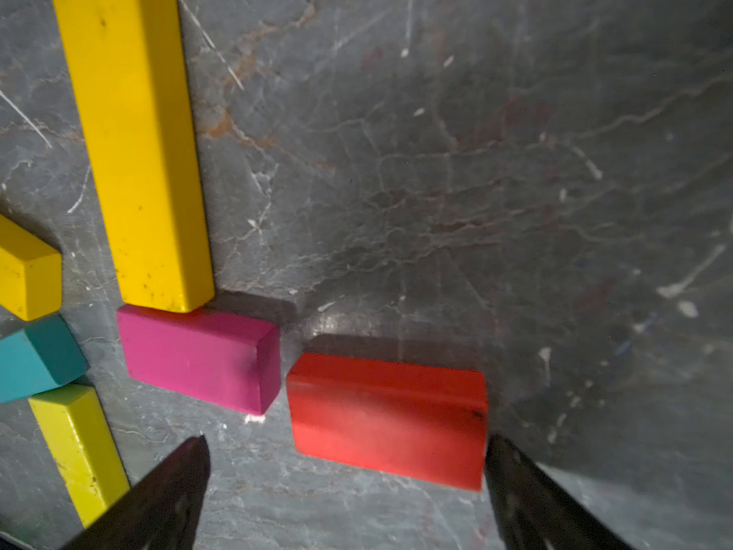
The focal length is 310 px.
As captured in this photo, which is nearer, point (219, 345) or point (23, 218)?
point (219, 345)

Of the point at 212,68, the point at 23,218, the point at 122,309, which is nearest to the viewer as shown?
the point at 212,68

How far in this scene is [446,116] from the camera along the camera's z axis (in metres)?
0.08

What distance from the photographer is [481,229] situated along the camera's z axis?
84mm

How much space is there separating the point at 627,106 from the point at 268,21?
89mm

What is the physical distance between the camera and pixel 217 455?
14.1 centimetres

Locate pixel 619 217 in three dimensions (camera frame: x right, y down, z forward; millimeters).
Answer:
(60, -13, 75)

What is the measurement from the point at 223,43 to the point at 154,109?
0.03 meters

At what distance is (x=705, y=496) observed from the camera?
8.9 cm

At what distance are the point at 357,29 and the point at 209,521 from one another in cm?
21.3

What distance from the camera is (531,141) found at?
0.07 metres

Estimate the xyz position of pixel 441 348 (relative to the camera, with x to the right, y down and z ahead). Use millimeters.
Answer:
(23, 21, 97)

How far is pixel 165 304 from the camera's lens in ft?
0.33

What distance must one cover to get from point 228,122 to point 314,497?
13.9cm

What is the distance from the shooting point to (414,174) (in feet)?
0.28

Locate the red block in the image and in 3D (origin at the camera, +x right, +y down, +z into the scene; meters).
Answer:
[386, 418], at (0.006, 0.039, 0.091)

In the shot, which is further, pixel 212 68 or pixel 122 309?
pixel 122 309

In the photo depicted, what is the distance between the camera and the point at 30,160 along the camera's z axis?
0.12 metres
